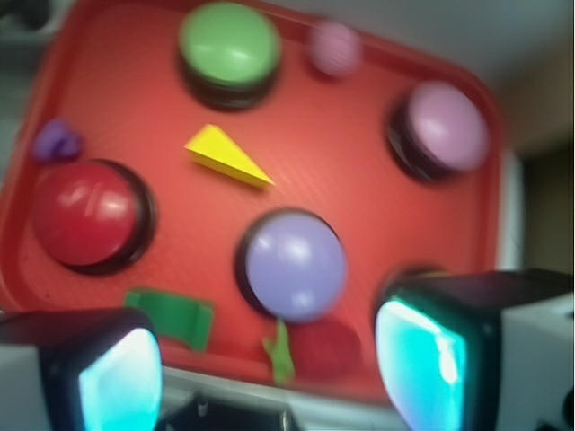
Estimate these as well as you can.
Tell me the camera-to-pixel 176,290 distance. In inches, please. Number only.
9.2
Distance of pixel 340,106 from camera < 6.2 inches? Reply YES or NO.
NO.
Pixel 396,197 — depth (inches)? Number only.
10.7
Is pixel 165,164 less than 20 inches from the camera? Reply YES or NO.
YES.
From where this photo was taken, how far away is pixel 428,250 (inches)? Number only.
10.5
